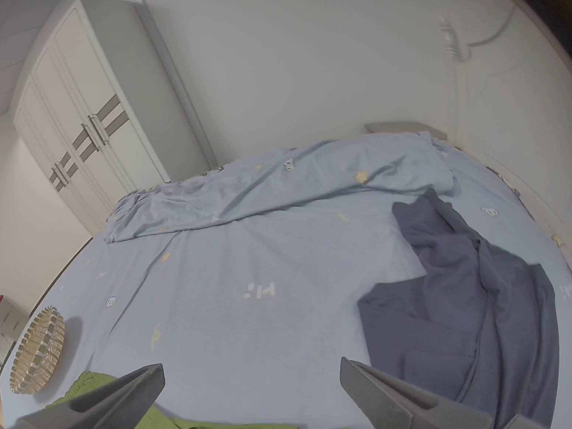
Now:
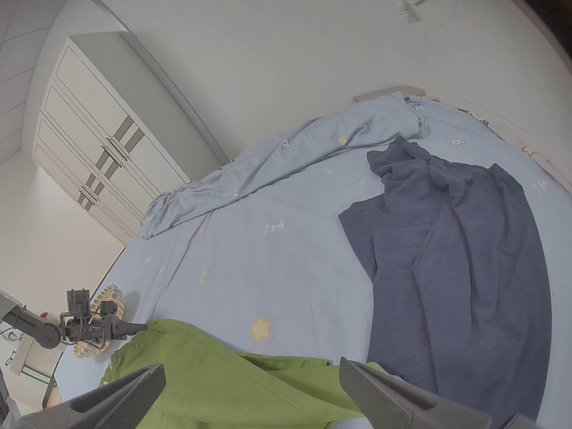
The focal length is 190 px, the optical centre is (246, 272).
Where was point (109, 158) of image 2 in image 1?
[87, 139]
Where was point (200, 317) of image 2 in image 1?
hidden
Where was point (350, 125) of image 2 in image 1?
[374, 160]
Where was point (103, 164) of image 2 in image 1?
[80, 144]
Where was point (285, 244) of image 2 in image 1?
[274, 329]
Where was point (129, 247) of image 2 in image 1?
[89, 245]
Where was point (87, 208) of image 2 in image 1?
[57, 189]
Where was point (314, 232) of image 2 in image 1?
[318, 320]
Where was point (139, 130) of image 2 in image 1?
[123, 113]
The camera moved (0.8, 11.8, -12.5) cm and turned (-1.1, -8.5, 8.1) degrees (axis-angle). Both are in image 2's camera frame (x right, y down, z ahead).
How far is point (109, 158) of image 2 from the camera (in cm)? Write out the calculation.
In image 1: (87, 139)
Lens distortion: too large to triangulate
Depth ≈ 118.9 cm
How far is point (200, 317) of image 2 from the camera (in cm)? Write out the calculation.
In image 1: hidden, so can't triangulate
Depth ≈ 36.7 cm
